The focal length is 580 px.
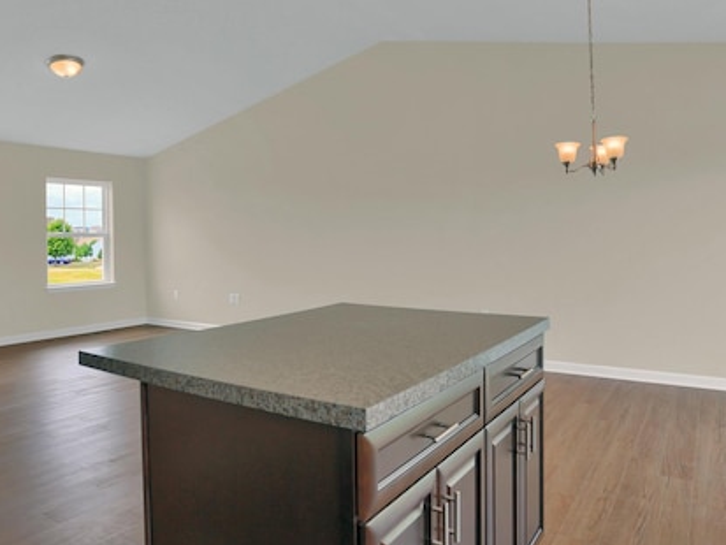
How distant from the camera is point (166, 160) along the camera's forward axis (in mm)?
7384

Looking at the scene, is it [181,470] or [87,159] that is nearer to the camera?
[181,470]

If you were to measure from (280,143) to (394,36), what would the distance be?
1.85 m

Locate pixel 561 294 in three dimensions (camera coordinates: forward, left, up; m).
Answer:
(5.04, -1.70, -0.18)

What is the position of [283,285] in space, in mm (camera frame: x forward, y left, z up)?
(6554, 898, -137)

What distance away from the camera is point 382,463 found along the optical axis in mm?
1153

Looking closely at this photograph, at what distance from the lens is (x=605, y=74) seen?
472 cm

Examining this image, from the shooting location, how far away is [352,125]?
5.97m

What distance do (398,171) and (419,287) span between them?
117 cm

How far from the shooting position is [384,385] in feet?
3.99

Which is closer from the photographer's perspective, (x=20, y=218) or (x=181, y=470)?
(x=181, y=470)

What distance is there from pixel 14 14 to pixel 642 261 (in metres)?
4.96

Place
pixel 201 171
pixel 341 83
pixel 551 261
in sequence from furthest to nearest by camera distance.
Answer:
pixel 201 171 > pixel 341 83 > pixel 551 261

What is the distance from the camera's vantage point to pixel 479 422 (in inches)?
62.9

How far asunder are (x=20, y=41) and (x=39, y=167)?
266cm

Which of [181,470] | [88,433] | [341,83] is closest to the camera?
[181,470]

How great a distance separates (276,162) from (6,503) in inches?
178

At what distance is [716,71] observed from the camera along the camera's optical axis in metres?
4.36

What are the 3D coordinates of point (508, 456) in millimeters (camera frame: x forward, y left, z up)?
(1823, -442, -554)

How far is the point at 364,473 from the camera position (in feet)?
3.64

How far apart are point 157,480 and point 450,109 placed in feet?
15.2

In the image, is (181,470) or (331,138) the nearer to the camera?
(181,470)

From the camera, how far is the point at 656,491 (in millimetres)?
2815
